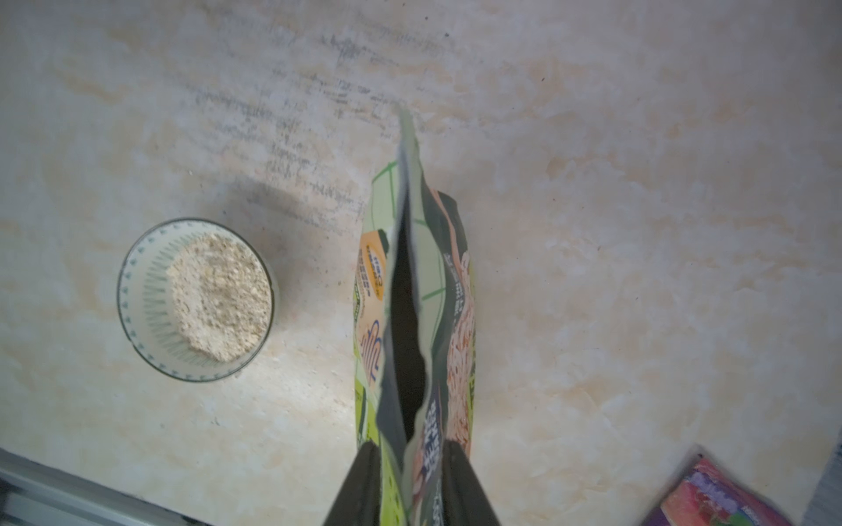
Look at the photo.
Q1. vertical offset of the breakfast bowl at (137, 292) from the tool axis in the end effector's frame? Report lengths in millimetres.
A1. It's 21 mm down.

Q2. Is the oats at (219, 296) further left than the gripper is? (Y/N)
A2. Y.

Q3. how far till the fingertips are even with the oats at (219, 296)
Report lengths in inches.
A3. About 5.5 in.

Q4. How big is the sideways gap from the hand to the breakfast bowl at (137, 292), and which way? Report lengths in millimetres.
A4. About 214 mm to the left, I think.

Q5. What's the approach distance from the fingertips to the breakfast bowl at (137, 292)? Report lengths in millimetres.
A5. About 131 mm.

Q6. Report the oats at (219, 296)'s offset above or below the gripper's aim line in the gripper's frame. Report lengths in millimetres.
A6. It's 28 mm down in the gripper's frame.

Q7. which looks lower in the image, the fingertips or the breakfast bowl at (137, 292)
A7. In the image, the fingertips appear lower than the breakfast bowl at (137, 292).

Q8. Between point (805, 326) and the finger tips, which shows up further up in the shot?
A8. Point (805, 326) is further up in the shot.

